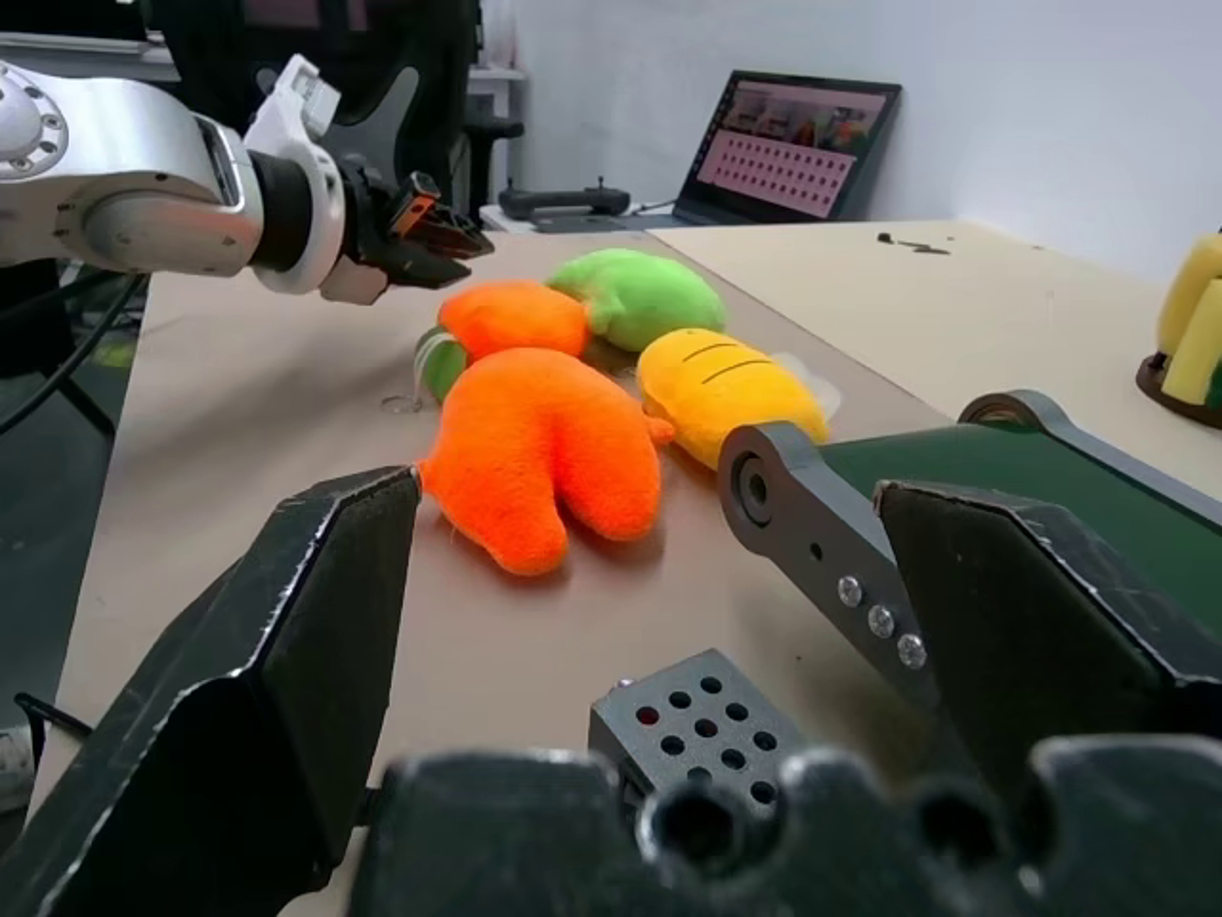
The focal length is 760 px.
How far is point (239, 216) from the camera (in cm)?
30.2
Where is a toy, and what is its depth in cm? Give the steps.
Pixel: (512, 318)
Opposite edges: (417, 356), (578, 304)
Span in pixels = √((578 - 417)² + (356 - 304)²) = 169 px
Physical span ≈ 9.2 cm
Depth = focal length · physical span / span in pixels = 760 · 9.2 / 169 = 41.4 cm
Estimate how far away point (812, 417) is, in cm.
32.2
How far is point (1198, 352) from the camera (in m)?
0.425
